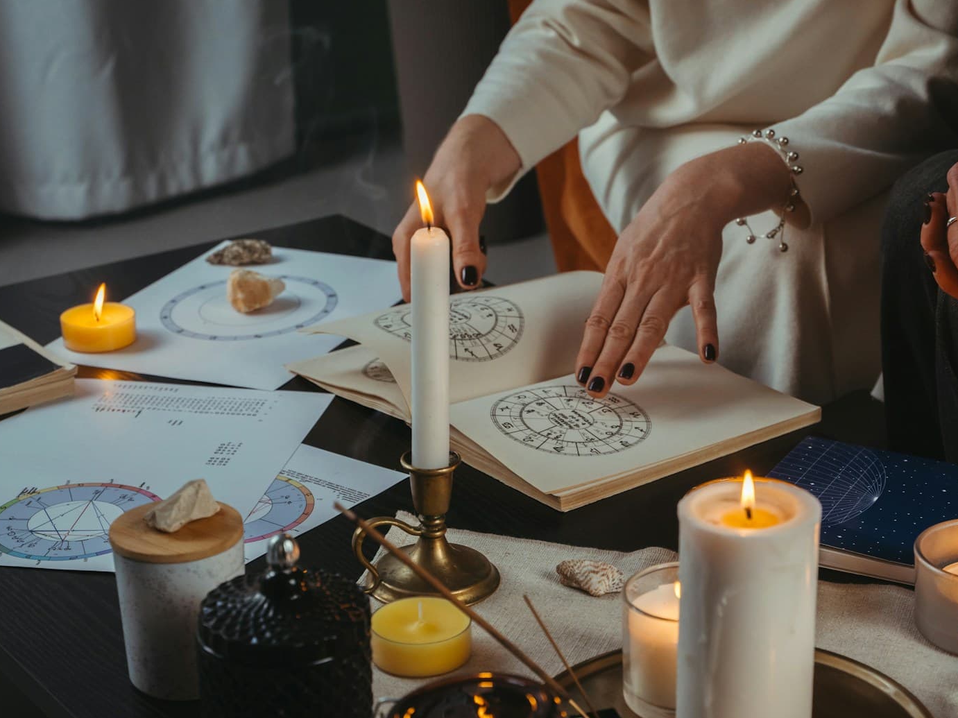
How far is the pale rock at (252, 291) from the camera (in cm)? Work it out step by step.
Endpoints: (227, 287), (285, 287)
Real size ≈ 5.8 cm
Apparent size = 285 - 227 = 58 px
Focal length ≈ 1290 px
Distance from the camera = focal length · real size / apparent size = 1290 · 5.8 / 58 = 129.0 cm
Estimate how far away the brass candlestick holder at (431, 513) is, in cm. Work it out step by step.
Endpoints: (406, 452), (406, 598)
Real size ≈ 8.8 cm
Apparent size = 598 - 452 = 146 px
Distance from the camera = focal length · real size / apparent size = 1290 · 8.8 / 146 = 77.8 cm
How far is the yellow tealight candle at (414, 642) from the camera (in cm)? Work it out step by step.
Endpoints: (370, 639), (471, 639)
Real size ≈ 5.5 cm
Apparent size = 471 - 370 = 101 px
Distance from the camera = focal length · real size / apparent size = 1290 · 5.5 / 101 = 70.2 cm
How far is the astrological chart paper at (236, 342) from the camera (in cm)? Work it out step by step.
Endpoints: (49, 349), (399, 289)
Real size ≈ 35.7 cm
Apparent size = √((399 - 49)² + (349 - 289)²) = 355 px
Distance from the camera = focal length · real size / apparent size = 1290 · 35.7 / 355 = 129.7 cm
